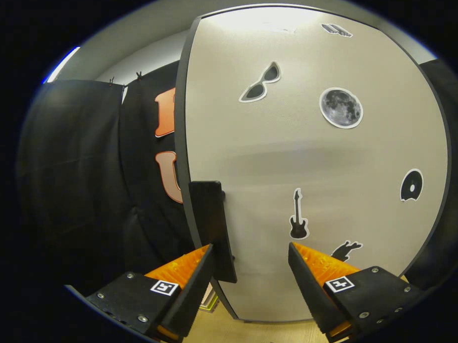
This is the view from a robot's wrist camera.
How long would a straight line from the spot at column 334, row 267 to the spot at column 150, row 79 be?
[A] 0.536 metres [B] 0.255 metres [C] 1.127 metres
[C]

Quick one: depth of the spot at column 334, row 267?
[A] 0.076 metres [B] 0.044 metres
[A]

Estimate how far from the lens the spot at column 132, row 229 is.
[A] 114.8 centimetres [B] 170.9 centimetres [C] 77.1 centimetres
[C]

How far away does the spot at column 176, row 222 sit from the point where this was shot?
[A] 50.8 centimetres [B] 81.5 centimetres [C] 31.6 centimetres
[B]

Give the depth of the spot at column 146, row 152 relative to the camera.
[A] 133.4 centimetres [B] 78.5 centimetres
[B]

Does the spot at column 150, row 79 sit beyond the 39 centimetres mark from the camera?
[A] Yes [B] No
[A]

